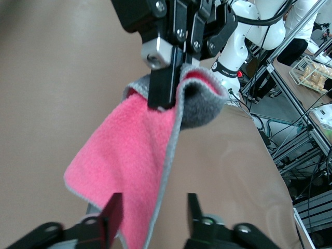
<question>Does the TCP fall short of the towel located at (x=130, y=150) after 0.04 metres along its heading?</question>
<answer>no</answer>
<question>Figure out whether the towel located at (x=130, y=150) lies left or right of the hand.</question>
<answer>Left, judging by the image.</answer>
